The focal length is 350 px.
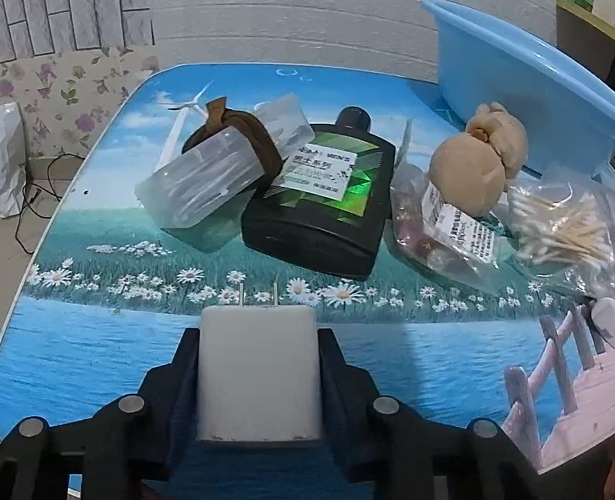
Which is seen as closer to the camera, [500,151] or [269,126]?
[269,126]

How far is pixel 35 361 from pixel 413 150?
25.7cm

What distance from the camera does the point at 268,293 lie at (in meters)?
0.144

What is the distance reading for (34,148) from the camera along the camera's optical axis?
0.816m

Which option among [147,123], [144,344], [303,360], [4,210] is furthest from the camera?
[4,210]

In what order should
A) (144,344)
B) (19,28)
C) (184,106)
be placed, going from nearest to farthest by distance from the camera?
(144,344) → (184,106) → (19,28)

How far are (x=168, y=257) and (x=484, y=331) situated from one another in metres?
0.152

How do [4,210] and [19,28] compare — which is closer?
[19,28]

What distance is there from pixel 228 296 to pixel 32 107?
3.402ft

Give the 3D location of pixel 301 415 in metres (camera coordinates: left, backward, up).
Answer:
(0.001, -0.091, -0.047)

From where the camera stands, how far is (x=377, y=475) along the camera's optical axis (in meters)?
0.064

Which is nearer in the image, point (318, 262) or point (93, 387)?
point (93, 387)

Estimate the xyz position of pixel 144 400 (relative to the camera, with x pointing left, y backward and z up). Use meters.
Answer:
(0.038, -0.071, -0.037)

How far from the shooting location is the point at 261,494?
0.305 feet

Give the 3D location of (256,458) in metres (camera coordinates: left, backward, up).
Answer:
(0.015, -0.101, -0.071)

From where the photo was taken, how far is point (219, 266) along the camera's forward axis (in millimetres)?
149

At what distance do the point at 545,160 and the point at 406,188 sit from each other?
0.582 feet

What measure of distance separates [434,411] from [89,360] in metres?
0.139

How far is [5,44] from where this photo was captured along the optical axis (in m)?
0.518

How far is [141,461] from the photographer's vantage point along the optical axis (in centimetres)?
5.6

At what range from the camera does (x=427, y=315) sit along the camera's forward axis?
5.74 inches

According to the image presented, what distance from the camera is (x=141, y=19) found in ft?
1.842

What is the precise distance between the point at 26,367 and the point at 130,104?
0.734ft
